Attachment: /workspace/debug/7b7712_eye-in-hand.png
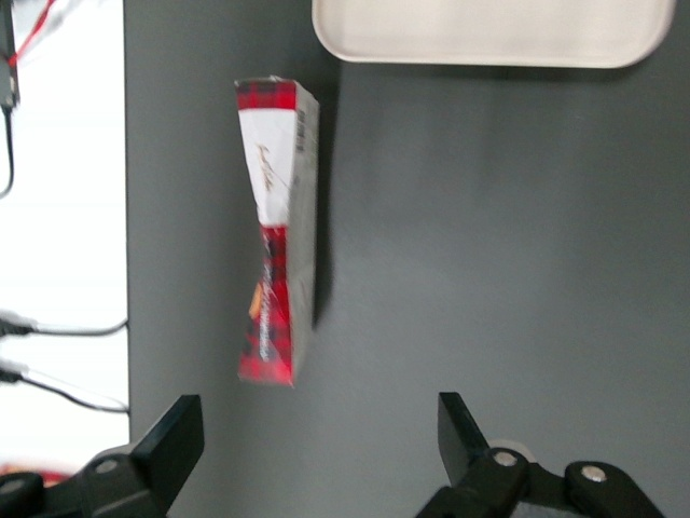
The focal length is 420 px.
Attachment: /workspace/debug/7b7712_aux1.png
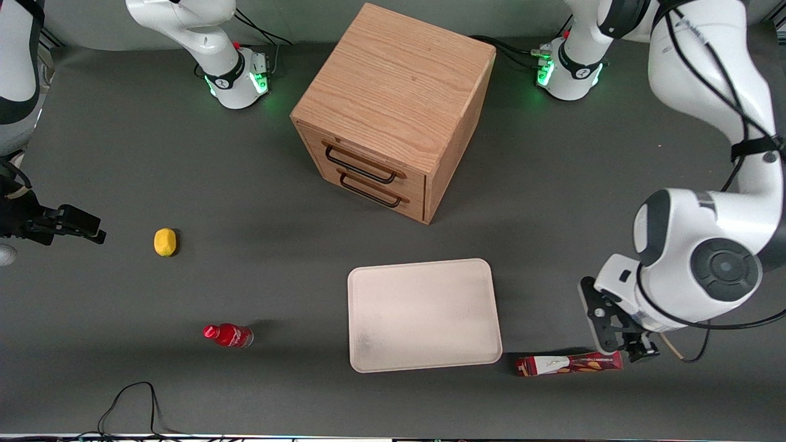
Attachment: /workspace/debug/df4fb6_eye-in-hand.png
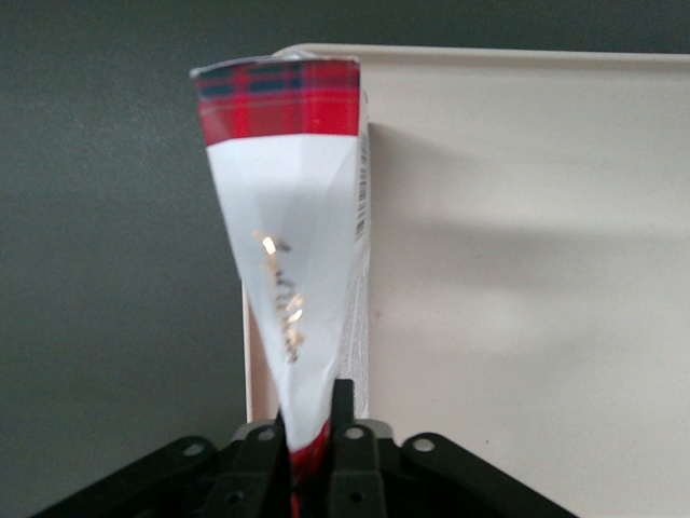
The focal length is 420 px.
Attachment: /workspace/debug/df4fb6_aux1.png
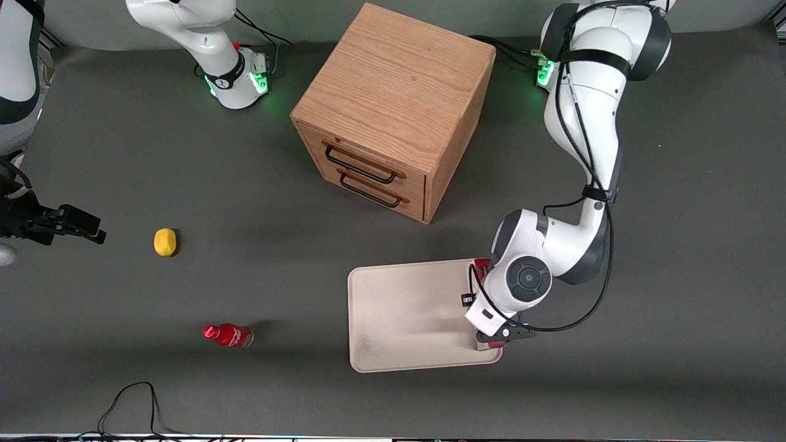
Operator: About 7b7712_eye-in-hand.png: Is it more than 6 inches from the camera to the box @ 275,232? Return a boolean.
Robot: True
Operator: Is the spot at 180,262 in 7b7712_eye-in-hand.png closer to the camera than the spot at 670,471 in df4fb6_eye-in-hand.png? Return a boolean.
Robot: False
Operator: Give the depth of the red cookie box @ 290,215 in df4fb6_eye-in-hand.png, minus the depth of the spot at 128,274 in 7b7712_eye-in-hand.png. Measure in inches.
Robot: -12.1 inches
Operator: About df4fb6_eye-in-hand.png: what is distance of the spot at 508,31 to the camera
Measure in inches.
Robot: 7.8 inches
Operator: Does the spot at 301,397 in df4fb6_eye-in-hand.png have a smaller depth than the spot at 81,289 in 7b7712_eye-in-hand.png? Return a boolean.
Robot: True
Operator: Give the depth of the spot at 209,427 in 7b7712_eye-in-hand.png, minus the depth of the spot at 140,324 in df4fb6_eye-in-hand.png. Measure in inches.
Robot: 8.8 inches
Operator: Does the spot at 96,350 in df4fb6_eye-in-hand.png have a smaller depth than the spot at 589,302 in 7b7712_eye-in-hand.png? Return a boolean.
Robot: True
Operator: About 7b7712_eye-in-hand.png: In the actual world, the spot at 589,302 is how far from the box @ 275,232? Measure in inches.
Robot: 11.0 inches
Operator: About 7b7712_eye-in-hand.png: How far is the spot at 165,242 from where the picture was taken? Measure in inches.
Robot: 15.7 inches
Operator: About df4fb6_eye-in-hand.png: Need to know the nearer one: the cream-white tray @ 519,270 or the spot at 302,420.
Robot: The spot at 302,420
